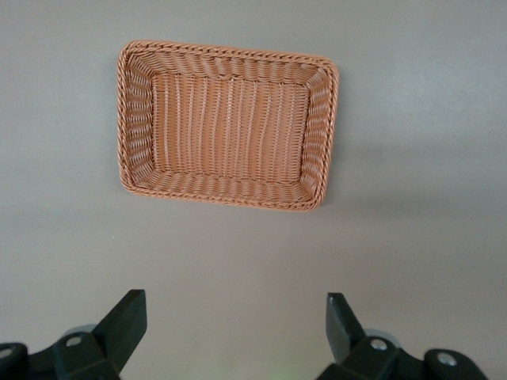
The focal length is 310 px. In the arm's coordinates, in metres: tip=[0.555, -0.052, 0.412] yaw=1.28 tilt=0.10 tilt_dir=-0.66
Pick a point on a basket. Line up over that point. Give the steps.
Basket: at (230, 51)
Spot straight below the gripper: (257, 189)
Gap right in the image ~ -0.035 m
Gap up in the image ~ 0.219 m
Image right, in the arm's axes = (cos(yaw), sin(yaw)) = (cos(1.28), sin(1.28)) = (0.287, 0.958)
Image up, in the arm's axes = (-sin(yaw), cos(yaw)) = (-0.958, 0.287)
Move = gap right * image right + gap up * image up = -0.035 * (0.287, 0.958) + 0.219 * (-0.958, 0.287) = (-0.220, 0.029) m
Goal = tip + move = (0.555, -0.052) + (-0.220, 0.029) = (0.335, -0.023) m
Length of the move = sqrt((-0.220)**2 + 0.029**2) = 0.222 m
Already lined up (within 0.02 m)? 0.222 >= 0.02, so no
